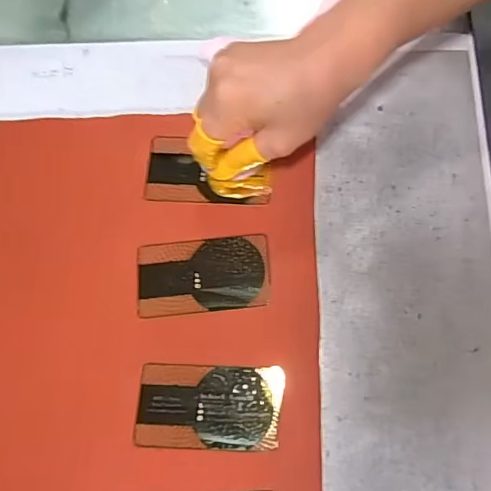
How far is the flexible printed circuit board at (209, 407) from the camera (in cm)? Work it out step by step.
Edge pixels: (138, 401), (281, 407)
Real size ~ 8.7 cm
Apparent size = sqrt((281 - 138)**2 + (407 - 401)**2) = 143 px
Focal length ~ 490 px
Depth = focal length * real size / apparent size = 490 * 8.7 / 143 = 29.8 cm
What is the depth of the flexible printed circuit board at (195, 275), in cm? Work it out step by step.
Edge pixels: (137, 282), (268, 269)
Real size ~ 8.6 cm
Apparent size = sqrt((268 - 137)**2 + (282 - 269)**2) = 132 px
Depth = focal length * real size / apparent size = 490 * 8.6 / 132 = 31.9 cm
